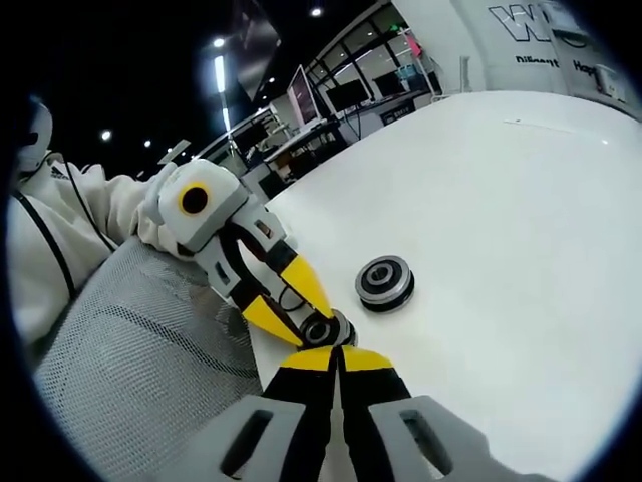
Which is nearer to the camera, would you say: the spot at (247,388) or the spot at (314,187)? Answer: The spot at (247,388)
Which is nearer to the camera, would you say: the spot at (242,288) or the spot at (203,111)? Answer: The spot at (242,288)
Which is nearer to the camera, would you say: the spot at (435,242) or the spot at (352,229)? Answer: The spot at (435,242)
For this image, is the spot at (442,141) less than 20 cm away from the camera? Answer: Nope
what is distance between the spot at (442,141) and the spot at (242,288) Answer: 41.0 cm
